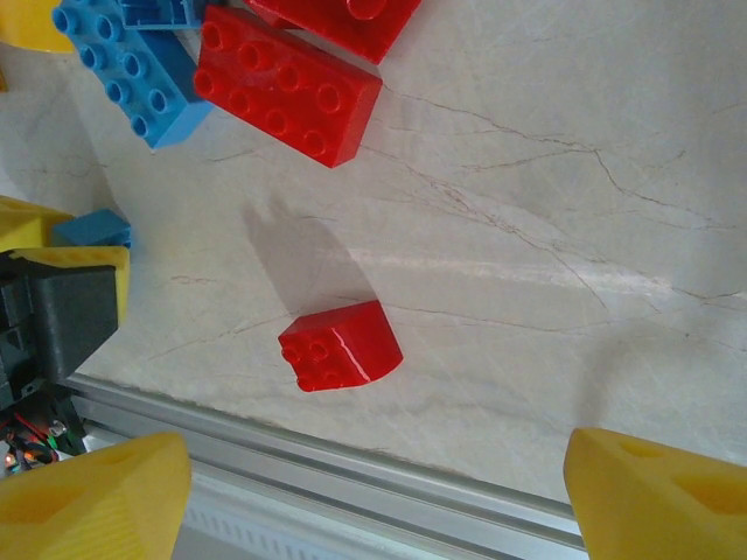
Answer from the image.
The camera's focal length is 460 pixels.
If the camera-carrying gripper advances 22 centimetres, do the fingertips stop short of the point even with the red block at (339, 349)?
No

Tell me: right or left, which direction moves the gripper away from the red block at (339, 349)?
Right

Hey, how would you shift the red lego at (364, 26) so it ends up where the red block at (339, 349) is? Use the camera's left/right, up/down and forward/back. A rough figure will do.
1 centimetre to the left, then 11 centimetres down, then 6 centimetres forward

